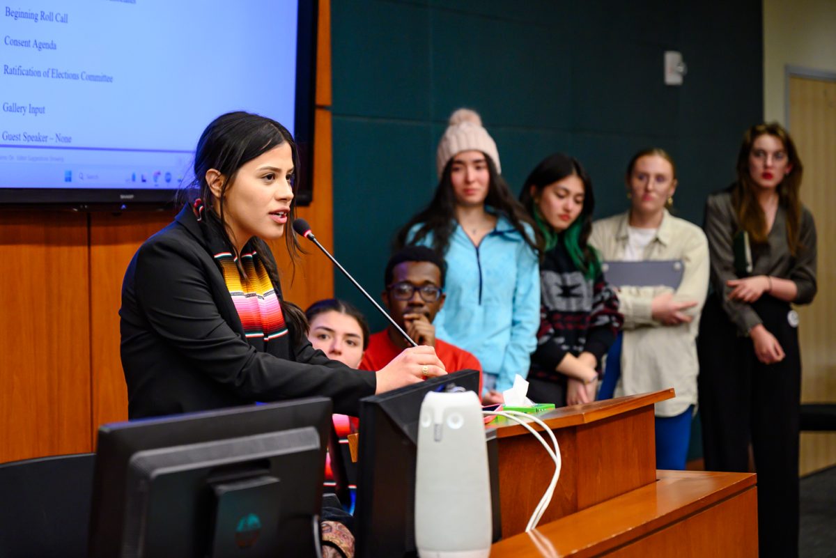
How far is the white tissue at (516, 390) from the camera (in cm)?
267.4
